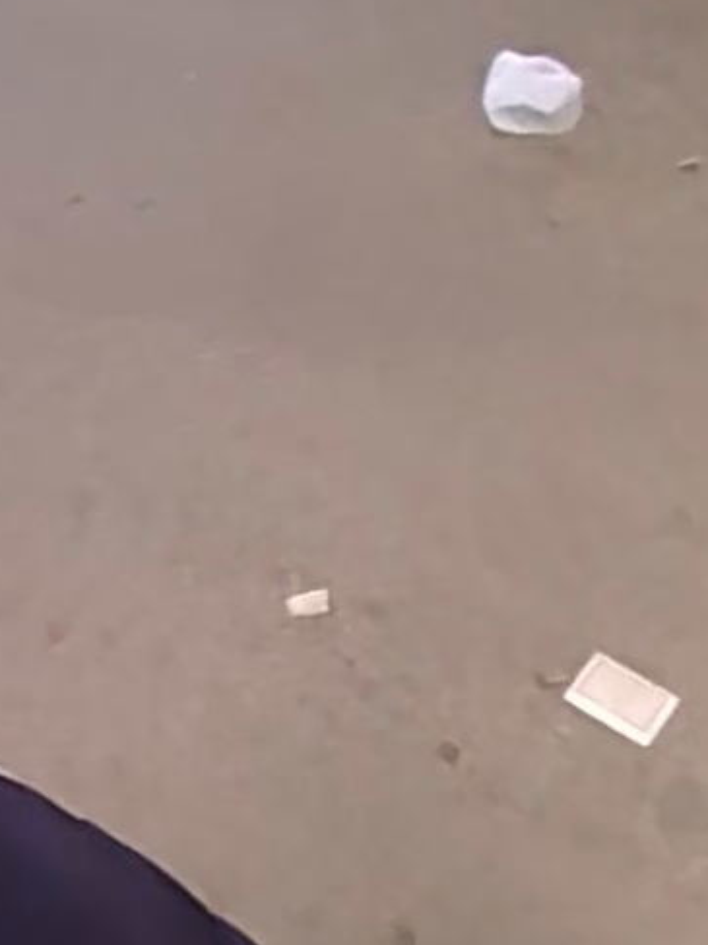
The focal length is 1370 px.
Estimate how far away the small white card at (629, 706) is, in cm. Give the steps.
Endpoints: (576, 673), (667, 726)
Real size ≈ 12.9 cm
Apparent size = sqrt((667 - 576)^2 + (726 - 673)^2) = 105 px
Distance from the camera = focal length * real size / apparent size = 1370 * 12.9 / 105 = 168.3 cm
